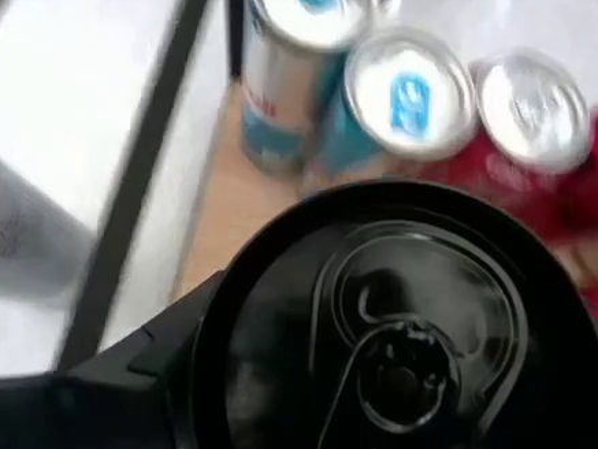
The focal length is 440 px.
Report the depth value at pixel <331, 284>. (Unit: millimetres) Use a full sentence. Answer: Seen from the camera, pixel <331, 284> lies at a depth of 71mm.
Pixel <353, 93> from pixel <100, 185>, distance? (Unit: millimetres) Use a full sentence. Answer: From pixel <353, 93> to pixel <100, 185> it is 223mm.
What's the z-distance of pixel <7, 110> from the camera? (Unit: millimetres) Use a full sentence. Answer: Along the camera's viewing axis, pixel <7, 110> is 324mm out.
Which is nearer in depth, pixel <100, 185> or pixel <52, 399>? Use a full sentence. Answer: Of pixel <100, 185> and pixel <52, 399>, the lower depth value goes to pixel <52, 399>.
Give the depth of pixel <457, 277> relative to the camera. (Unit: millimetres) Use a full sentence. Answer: The depth of pixel <457, 277> is 69mm.
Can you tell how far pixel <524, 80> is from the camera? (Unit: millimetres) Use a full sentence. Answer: From the lens, pixel <524, 80> is about 189mm away.
